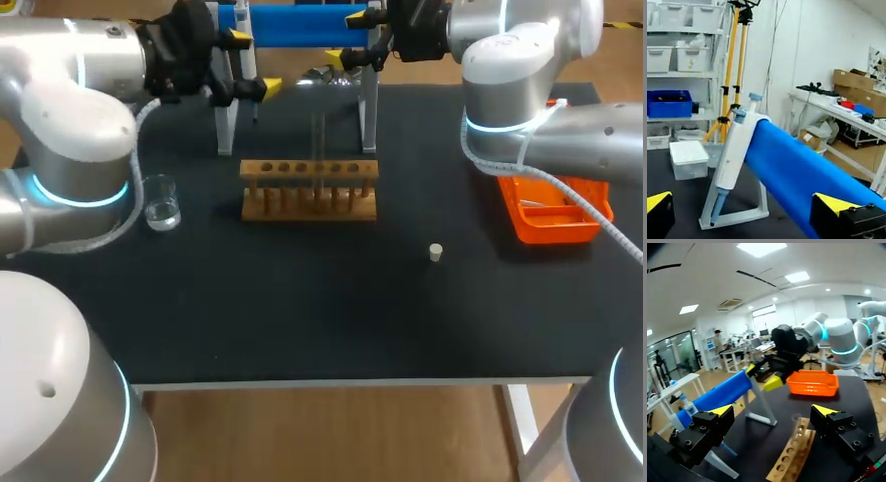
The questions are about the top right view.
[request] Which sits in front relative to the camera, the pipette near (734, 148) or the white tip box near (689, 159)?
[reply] the pipette
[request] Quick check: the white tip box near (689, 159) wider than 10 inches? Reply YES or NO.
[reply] NO
